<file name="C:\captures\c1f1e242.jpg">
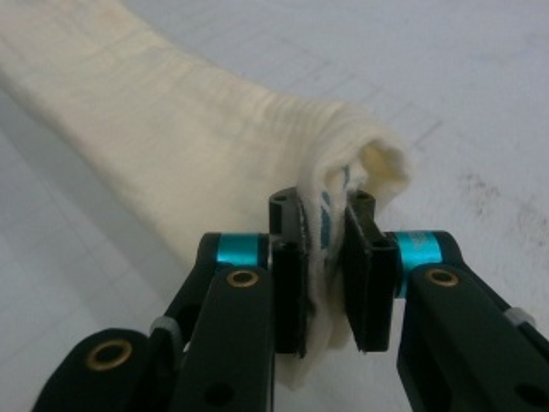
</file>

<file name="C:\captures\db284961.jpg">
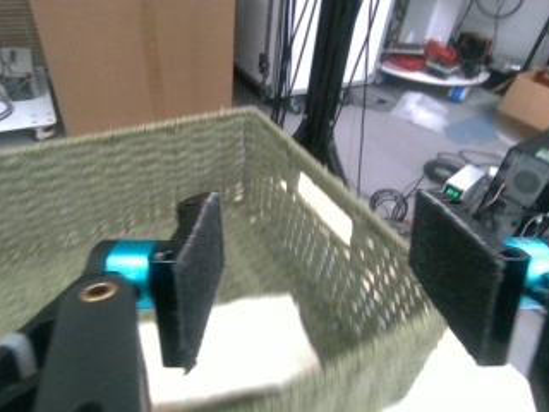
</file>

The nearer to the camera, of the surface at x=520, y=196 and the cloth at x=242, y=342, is the cloth at x=242, y=342.
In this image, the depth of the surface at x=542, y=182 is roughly 1.215 m.
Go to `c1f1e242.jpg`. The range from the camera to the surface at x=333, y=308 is 0.091 m.
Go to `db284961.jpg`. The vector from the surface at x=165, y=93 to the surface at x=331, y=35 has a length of 0.875 m.
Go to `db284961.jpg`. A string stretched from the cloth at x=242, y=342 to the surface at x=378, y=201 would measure 1.317 m.
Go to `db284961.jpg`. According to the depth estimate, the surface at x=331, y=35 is 1.074 m from the camera.
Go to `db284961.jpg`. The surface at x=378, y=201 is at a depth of 1.514 m.
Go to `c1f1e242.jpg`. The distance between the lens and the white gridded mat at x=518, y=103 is 0.191 m.
